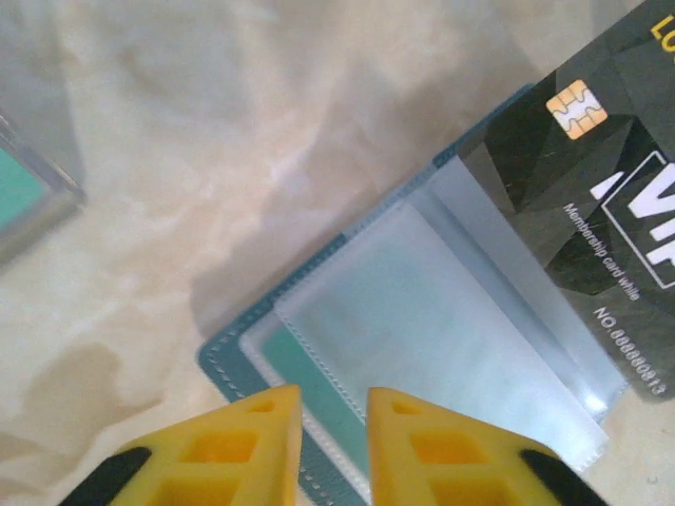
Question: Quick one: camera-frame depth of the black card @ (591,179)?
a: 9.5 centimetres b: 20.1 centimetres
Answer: a

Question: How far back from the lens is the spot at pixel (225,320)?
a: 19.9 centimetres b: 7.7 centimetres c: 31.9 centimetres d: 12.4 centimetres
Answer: d

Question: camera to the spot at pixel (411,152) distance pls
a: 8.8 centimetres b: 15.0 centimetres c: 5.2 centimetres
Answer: b

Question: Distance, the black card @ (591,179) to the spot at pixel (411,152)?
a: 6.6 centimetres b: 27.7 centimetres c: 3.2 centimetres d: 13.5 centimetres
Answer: a

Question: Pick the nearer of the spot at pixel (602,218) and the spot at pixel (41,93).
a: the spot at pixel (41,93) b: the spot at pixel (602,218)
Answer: b

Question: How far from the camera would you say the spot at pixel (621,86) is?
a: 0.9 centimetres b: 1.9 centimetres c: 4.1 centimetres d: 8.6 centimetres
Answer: d

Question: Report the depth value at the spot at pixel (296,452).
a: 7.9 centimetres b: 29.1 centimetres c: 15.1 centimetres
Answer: a

